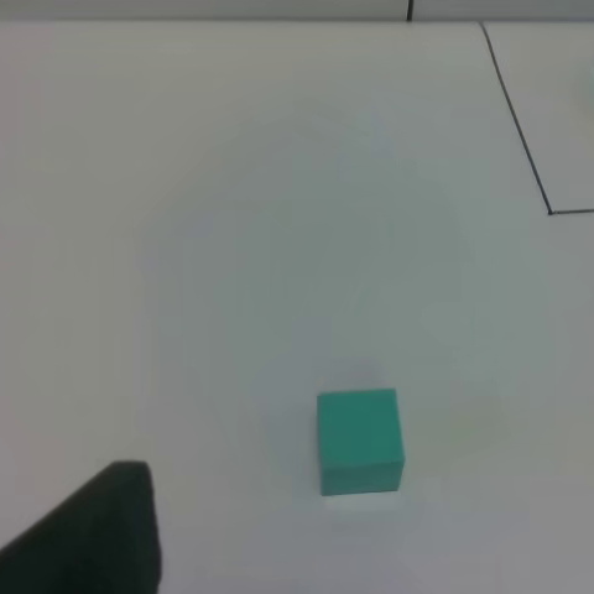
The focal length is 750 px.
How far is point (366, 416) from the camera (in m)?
0.360
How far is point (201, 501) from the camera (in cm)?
37.1
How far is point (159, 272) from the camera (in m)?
0.453
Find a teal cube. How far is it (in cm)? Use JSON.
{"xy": [361, 448], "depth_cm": 35.0}
